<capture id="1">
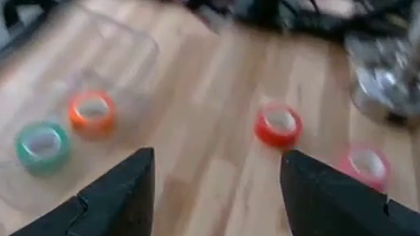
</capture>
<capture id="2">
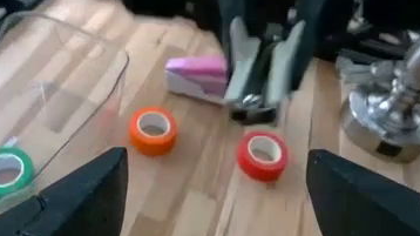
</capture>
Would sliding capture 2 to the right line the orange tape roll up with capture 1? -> Yes
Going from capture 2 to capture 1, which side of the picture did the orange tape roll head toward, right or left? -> Right
